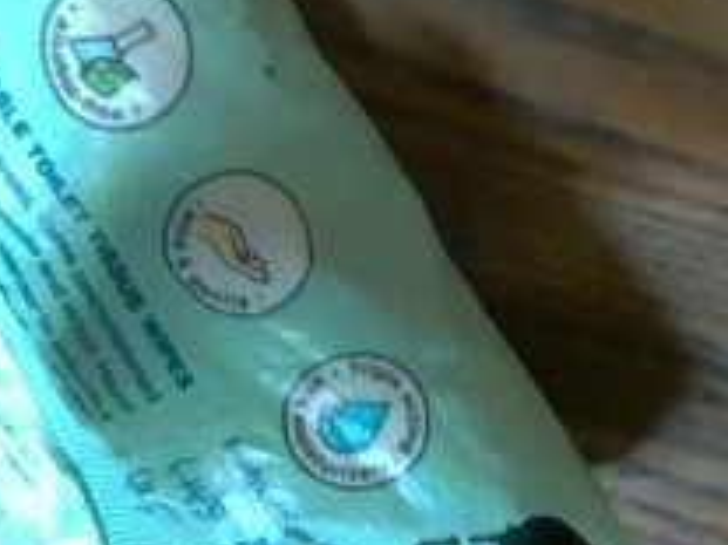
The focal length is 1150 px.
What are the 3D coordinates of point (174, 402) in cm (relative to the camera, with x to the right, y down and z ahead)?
(-1.7, 1.1, 10.2)

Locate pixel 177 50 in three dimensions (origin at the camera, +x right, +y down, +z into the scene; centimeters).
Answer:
(-1.6, -1.9, 9.3)

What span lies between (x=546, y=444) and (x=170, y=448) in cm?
3.5

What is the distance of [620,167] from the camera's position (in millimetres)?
120

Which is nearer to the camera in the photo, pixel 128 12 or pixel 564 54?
pixel 128 12

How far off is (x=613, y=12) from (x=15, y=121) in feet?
0.192

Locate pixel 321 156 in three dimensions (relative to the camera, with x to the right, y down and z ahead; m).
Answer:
(-0.004, -0.010, 0.099)

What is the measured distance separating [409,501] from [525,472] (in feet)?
0.037

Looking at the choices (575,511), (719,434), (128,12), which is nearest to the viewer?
(128,12)

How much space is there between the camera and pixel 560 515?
0.365 ft

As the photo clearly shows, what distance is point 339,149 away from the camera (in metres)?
0.100

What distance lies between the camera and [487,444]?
106 mm

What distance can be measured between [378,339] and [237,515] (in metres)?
0.021

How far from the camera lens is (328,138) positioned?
0.100 m

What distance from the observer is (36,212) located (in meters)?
0.098

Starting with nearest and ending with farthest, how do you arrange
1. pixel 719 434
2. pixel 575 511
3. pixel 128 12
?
pixel 128 12, pixel 575 511, pixel 719 434

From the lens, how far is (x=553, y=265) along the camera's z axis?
0.127 m

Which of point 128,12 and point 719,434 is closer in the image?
point 128,12

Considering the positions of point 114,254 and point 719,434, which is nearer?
point 114,254

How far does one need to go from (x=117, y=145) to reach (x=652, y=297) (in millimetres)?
62

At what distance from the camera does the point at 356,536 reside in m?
0.106

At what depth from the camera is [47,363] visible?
10.4 centimetres

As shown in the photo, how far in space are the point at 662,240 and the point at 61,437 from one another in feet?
0.212
